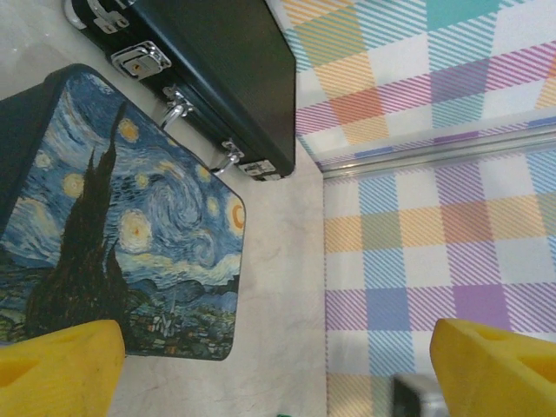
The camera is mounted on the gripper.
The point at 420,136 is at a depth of 29.2 inches.
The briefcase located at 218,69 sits 11.8 inches from the camera.
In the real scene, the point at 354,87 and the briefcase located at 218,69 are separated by 14.5 inches, point to point.
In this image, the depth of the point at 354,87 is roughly 23.6 inches.
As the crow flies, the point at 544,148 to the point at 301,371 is 26.1 inches.
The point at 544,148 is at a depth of 27.5 inches.
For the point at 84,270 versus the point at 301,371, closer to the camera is the point at 84,270.
